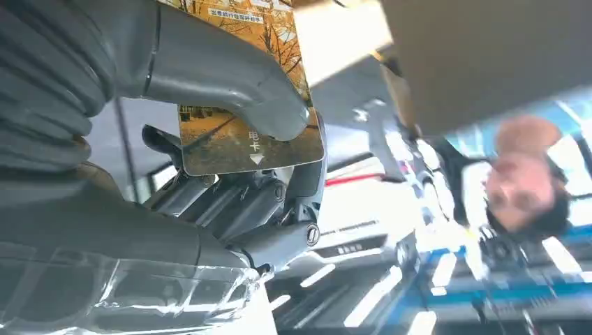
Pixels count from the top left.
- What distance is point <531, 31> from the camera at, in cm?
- Somewhere near 26.7 cm.
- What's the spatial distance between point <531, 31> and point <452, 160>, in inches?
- The distance is about 73.0 in.
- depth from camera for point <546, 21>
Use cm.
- Somewhere near 26.2 cm.
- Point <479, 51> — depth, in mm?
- 290 mm, roughly.
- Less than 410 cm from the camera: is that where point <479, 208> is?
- Yep.
